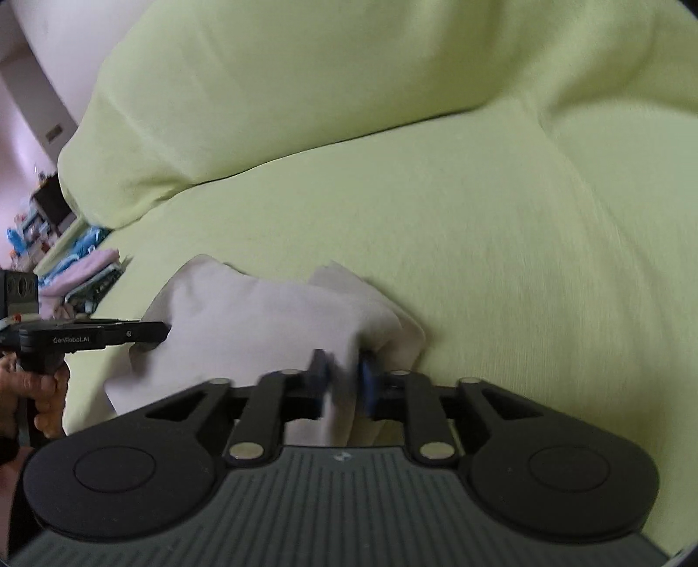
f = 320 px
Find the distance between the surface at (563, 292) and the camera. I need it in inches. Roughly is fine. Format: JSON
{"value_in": 6}
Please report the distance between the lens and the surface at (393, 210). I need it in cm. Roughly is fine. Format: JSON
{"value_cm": 25}
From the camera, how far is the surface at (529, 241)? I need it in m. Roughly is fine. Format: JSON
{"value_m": 0.17}
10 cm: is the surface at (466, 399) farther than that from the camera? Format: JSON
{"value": false}
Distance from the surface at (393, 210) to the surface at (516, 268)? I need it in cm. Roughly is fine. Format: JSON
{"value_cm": 12}
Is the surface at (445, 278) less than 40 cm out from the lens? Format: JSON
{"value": true}
